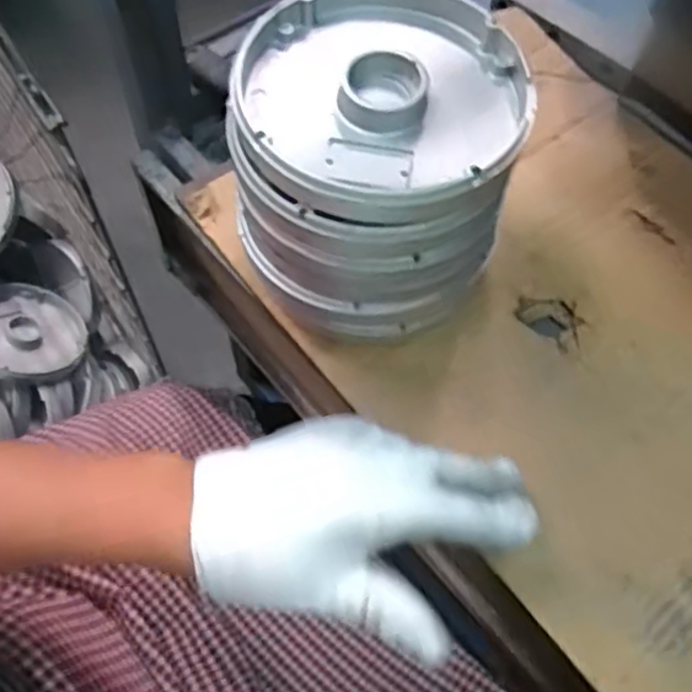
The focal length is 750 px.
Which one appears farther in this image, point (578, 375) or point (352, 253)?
point (578, 375)

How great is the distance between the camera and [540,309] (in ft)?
1.484

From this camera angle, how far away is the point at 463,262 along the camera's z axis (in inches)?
15.10

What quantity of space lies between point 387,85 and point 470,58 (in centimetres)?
4.9

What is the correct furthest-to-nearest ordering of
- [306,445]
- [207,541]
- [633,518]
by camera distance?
[633,518], [306,445], [207,541]

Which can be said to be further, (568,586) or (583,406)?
(583,406)

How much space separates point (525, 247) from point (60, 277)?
2.088ft

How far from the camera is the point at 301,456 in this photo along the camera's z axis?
35.1 centimetres

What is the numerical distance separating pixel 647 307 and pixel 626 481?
11.1 cm

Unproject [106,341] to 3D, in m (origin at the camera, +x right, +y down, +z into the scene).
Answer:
(-0.306, -0.006, 0.949)

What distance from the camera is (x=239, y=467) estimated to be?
0.353 metres

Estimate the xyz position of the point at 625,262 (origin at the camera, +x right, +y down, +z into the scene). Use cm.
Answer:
(17.6, -5.3, 47.4)

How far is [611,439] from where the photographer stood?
0.420 meters

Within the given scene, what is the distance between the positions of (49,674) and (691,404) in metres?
0.384

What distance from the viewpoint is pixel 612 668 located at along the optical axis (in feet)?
1.202

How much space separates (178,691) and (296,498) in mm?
221

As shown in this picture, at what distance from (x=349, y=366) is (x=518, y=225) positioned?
14.9 cm

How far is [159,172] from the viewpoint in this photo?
63.4 cm

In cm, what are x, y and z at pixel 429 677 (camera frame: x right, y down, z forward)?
(5.9, 23.4, 53.2)

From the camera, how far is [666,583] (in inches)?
15.16

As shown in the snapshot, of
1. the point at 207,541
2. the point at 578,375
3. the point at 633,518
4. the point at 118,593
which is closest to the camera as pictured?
the point at 207,541

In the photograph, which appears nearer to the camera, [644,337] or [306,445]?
[306,445]

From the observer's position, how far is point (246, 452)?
1.196 ft
